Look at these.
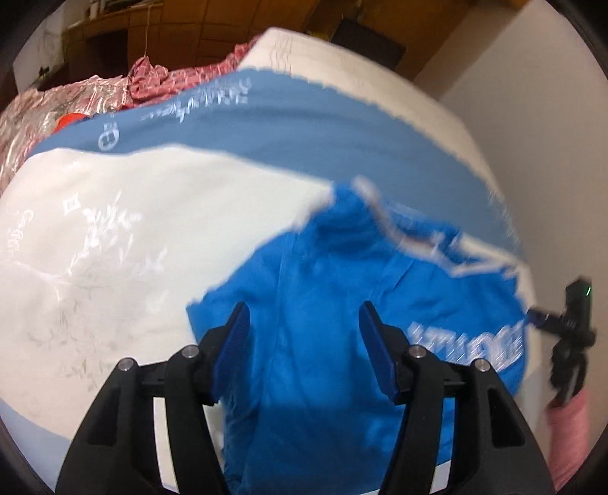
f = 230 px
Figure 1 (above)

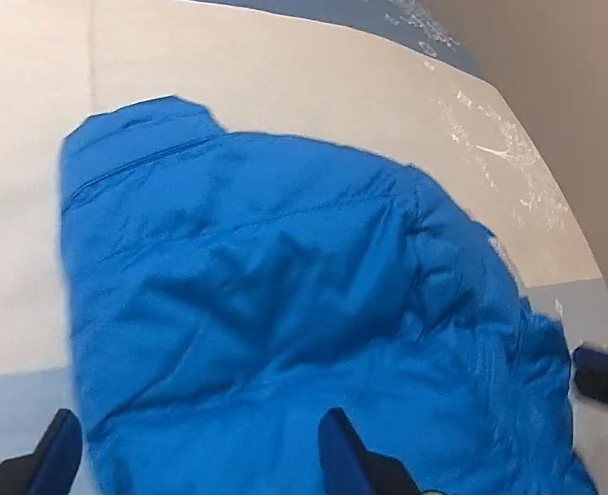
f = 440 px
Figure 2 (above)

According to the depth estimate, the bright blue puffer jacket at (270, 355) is 17.6 centimeters from the camera.
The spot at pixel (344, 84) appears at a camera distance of 41.3 centimeters.
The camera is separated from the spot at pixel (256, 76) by 35.5 centimeters.
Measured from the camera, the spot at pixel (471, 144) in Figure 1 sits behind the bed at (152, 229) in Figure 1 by 56.1 centimeters.
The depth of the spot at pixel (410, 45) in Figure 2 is 58.0 centimeters.
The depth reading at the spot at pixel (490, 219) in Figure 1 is 48.2 centimeters.
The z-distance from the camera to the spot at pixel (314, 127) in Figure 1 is 31.6 centimeters.
